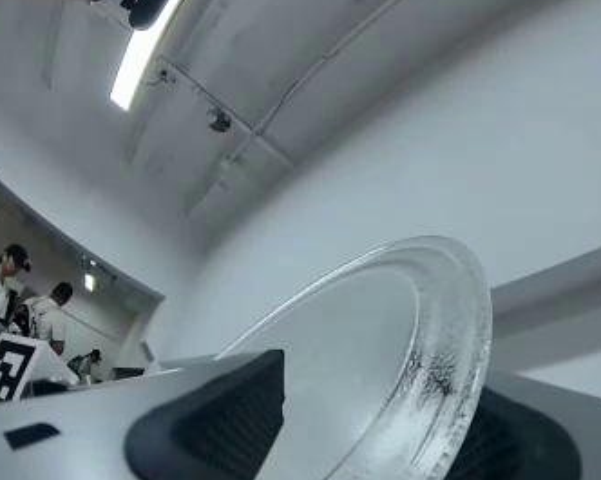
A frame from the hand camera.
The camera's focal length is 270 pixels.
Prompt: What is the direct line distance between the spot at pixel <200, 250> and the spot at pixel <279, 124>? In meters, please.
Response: around 1.819 m

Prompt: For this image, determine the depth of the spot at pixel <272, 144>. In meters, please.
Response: around 2.189 m

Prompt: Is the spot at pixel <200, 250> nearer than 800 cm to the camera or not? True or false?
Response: true

